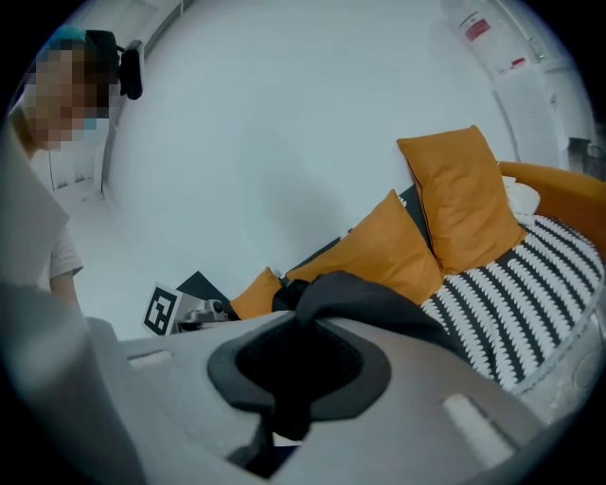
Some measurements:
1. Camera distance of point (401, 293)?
41.0cm
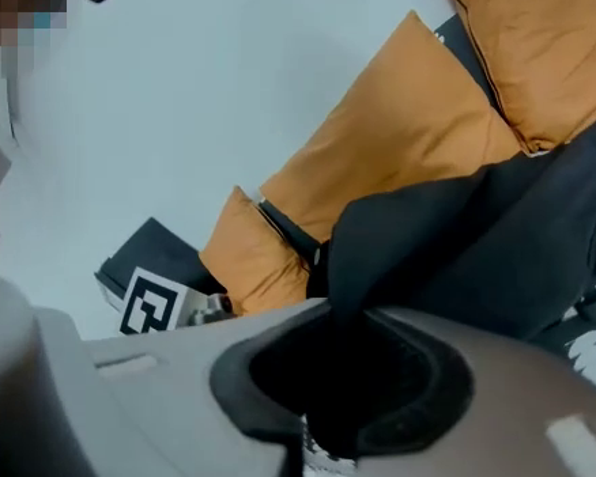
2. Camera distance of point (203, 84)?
47.9cm
